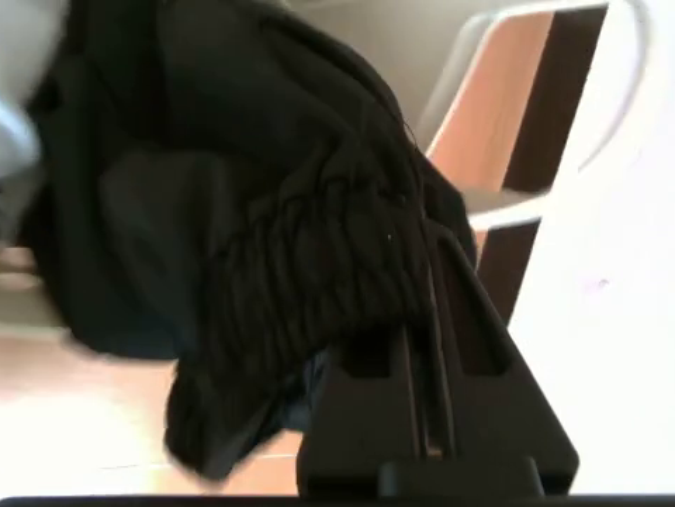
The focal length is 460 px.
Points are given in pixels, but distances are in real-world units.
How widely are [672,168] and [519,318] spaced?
293mm

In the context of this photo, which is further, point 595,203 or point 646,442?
point 595,203

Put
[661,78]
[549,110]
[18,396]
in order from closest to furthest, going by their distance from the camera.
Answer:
1. [18,396]
2. [661,78]
3. [549,110]

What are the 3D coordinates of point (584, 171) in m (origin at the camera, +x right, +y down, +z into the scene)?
(0.364, -0.121, 0.648)

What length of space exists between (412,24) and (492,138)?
1.508ft

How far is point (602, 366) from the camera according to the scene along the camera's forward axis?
1.888ft

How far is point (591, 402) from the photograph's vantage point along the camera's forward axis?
1.903 ft

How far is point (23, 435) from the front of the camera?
494 millimetres

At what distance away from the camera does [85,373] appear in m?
0.511

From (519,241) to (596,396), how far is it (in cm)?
25.7

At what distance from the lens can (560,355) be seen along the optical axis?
629 mm

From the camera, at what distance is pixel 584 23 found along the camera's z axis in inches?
27.07

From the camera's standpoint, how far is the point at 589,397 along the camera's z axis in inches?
22.87

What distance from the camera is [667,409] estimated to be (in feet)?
1.650

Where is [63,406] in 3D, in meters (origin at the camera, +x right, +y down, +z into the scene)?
(-0.288, 0.162, 0.507)

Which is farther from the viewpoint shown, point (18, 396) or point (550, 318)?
point (550, 318)

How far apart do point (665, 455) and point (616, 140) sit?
1.346ft

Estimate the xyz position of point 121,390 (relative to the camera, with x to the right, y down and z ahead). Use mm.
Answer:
(-240, 154, 532)

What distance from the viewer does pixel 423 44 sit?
314 mm

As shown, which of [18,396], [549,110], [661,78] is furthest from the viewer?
[549,110]

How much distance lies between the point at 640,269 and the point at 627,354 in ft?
0.357

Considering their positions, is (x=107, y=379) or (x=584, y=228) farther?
(x=584, y=228)

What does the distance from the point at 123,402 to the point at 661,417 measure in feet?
2.039
